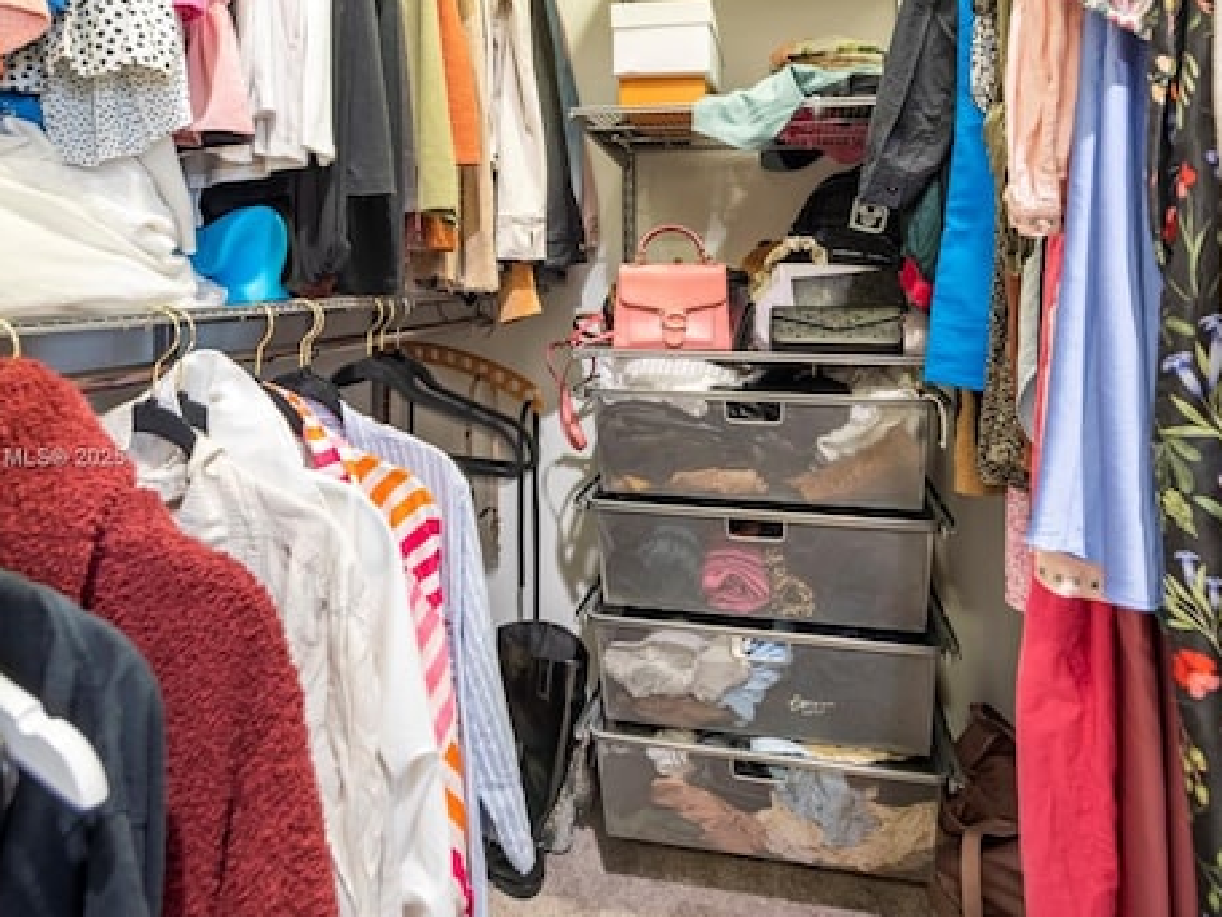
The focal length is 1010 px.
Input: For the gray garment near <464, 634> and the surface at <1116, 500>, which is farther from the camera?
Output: The gray garment near <464, 634>
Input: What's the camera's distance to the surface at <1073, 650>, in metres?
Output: 1.110 m
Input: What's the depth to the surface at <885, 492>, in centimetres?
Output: 172.7 cm
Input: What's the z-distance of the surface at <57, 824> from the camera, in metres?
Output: 0.681 m
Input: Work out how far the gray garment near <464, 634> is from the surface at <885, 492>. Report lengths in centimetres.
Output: 81.5 cm
